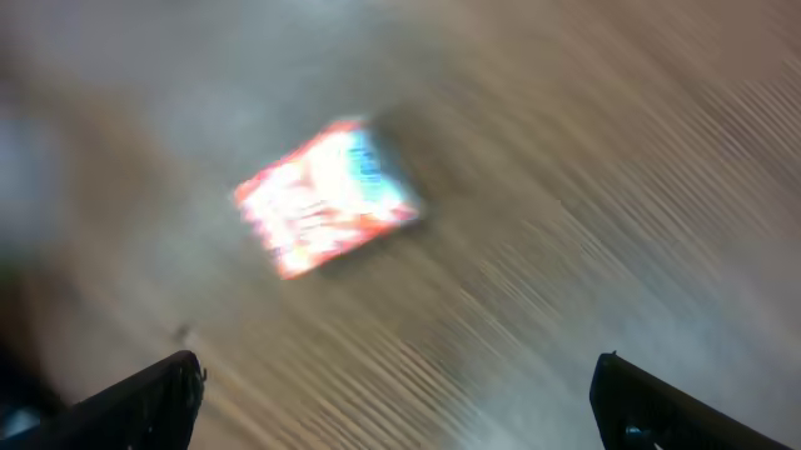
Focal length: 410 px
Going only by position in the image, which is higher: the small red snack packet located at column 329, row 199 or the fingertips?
The small red snack packet located at column 329, row 199.
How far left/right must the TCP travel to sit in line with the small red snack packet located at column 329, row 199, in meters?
Left: 0.029m.
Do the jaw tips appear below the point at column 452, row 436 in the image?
No.
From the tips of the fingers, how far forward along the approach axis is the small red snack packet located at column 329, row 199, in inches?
3.6in.
